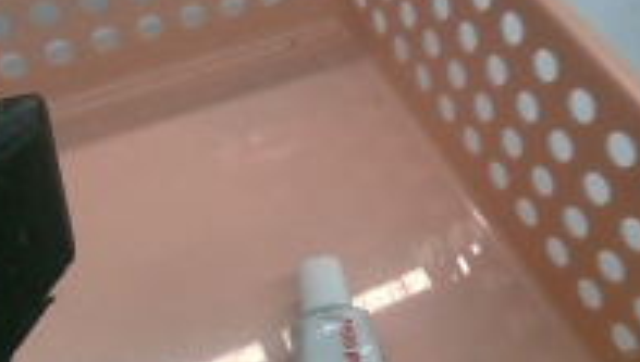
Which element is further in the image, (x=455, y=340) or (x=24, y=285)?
(x=455, y=340)

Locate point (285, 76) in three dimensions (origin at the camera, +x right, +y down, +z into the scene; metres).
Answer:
(-0.012, -0.038, 0.261)

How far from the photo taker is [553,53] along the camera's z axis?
0.172 metres

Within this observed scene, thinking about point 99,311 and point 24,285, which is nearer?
point 24,285

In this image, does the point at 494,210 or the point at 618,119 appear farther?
the point at 494,210

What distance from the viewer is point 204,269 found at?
21.7cm

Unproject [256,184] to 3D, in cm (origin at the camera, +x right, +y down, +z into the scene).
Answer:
(-2.0, 0.1, 23.4)

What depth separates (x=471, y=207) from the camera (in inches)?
9.05

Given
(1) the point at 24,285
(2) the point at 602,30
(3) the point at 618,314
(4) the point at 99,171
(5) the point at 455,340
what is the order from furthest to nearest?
(2) the point at 602,30
(4) the point at 99,171
(5) the point at 455,340
(3) the point at 618,314
(1) the point at 24,285

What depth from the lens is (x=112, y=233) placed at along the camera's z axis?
0.223 metres

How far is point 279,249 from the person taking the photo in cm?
22.1

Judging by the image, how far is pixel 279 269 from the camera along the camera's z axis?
0.217 meters

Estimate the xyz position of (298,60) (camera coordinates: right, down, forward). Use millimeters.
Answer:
(-7, -45, 265)

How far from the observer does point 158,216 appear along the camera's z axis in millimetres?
227

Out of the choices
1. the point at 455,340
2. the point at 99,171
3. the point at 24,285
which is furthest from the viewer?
the point at 99,171

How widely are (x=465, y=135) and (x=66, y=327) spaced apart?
131 mm

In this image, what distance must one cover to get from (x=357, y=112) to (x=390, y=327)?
0.081 m

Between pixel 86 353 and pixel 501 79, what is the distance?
0.453 ft

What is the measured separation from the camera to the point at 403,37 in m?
0.238

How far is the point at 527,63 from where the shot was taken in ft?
0.602

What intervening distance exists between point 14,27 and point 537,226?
16.9 cm

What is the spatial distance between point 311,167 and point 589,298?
0.098 m
